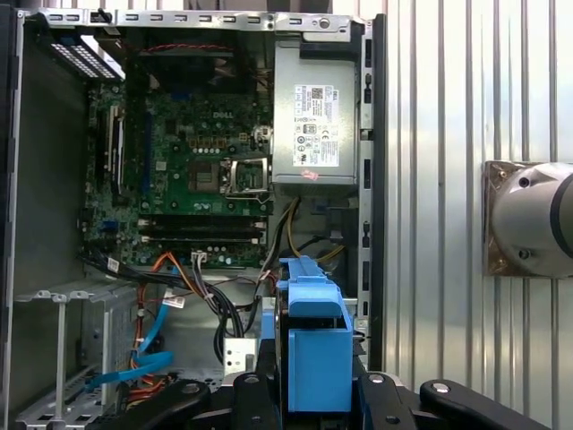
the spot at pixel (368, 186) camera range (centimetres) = 32
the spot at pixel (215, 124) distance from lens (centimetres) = 47
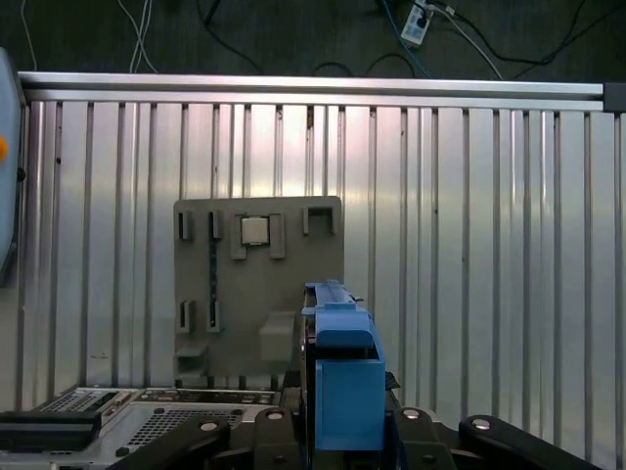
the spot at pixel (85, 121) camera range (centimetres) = 49
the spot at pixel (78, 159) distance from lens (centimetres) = 49
